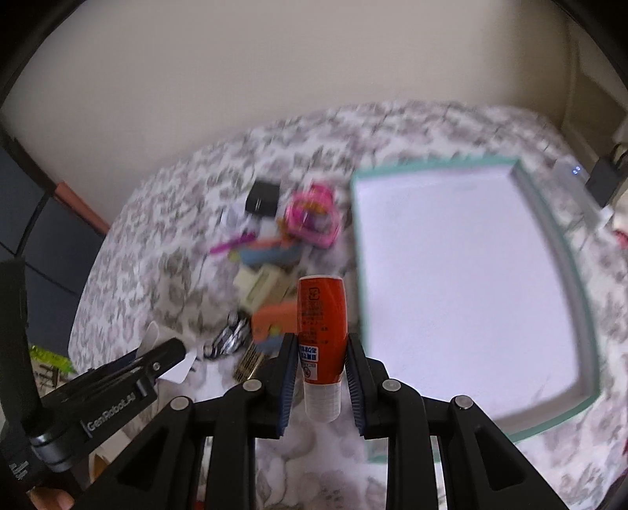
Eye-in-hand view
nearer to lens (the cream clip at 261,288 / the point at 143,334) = The cream clip at 261,288.
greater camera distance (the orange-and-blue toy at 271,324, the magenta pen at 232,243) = The magenta pen.
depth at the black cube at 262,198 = 293 mm.
